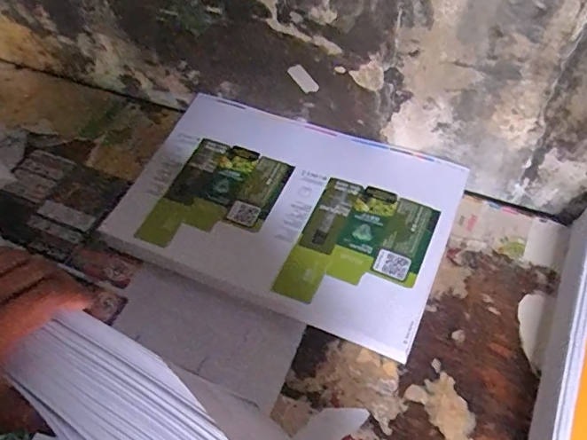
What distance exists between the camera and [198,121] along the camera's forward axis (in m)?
0.68

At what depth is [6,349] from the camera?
298 mm

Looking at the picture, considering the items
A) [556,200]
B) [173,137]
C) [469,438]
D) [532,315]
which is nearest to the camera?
[469,438]

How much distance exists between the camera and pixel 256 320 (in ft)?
1.77

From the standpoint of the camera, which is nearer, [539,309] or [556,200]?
[539,309]

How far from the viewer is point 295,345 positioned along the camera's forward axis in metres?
0.54

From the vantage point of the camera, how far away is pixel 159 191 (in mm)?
632

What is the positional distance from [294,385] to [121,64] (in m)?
0.53

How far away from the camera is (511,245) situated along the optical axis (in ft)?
1.93

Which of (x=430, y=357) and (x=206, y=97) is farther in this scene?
(x=206, y=97)

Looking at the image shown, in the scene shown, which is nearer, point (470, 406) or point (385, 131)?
point (470, 406)

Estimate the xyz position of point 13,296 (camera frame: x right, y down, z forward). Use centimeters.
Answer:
(-17.3, 4.8, 30.8)

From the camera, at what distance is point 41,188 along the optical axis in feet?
2.40

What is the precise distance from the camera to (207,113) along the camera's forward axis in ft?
2.24

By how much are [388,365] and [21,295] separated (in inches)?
14.15

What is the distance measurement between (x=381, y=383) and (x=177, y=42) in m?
0.48

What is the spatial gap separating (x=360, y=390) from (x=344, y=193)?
0.743ft

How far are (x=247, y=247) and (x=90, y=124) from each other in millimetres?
383

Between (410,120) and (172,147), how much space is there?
312 mm

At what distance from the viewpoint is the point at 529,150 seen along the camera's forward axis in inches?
21.63

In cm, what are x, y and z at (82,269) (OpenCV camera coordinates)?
(-26.8, 6.2, 62.9)

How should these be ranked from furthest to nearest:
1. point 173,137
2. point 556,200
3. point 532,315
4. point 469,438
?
point 173,137
point 556,200
point 532,315
point 469,438

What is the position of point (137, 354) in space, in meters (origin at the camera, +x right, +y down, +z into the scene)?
(-0.094, 0.081, 0.299)
